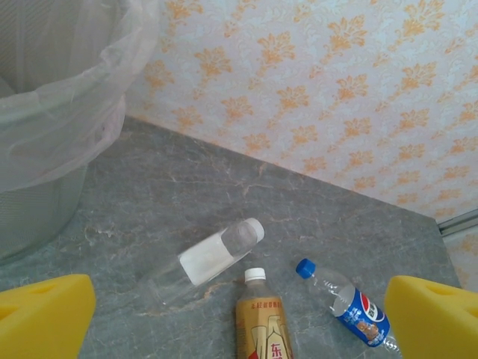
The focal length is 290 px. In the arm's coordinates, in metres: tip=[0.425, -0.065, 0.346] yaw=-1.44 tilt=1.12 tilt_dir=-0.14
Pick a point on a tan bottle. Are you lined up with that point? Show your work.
Tan bottle: pixel (261, 325)
Where the gripper would land, going straight down: (104, 354)
Gap right in the picture ≈ 0.176 m
Gap up in the picture ≈ 0.033 m
Picture right, in the arm's axes = (cos(yaw), sin(yaw)) = (cos(-1.44), sin(-1.44)) = (0.130, -0.991)
Picture up, in the arm's axes = (-sin(yaw), cos(yaw)) = (0.991, 0.130)
Move = gap right × picture right + gap up × picture up = 0.176 × (0.130, -0.991) + 0.033 × (0.991, 0.130) = (0.056, -0.170) m
Target = tip + move = (0.425, -0.065) + (0.056, -0.170) = (0.481, -0.235) m
Distance to move = √(0.056² + (-0.170)²) = 0.179 m
Lined up (within 0.02 m)? 0.179 ≥ 0.02, so no
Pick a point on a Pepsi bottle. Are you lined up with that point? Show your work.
Pepsi bottle: pixel (337, 295)
Where the gripper would land, going straight down: (104, 354)
Gap right in the picture ≈ 0.329 m
Gap up in the picture ≈ 0.089 m
Picture right, in the arm's axes = (cos(yaw), sin(yaw)) = (cos(-1.44), sin(-1.44)) = (0.130, -0.991)
Picture up, in the arm's axes = (-sin(yaw), cos(yaw)) = (0.991, 0.130)
Move = gap right × picture right + gap up × picture up = 0.329 × (0.130, -0.991) + 0.089 × (0.991, 0.130) = (0.131, -0.314) m
Target = tip + move = (0.425, -0.065) + (0.131, -0.314) = (0.556, -0.379) m
Distance to move = √(0.131² + (-0.314)²) = 0.340 m
Lined up (within 0.02 m)? 0.340 ≥ 0.02, so no
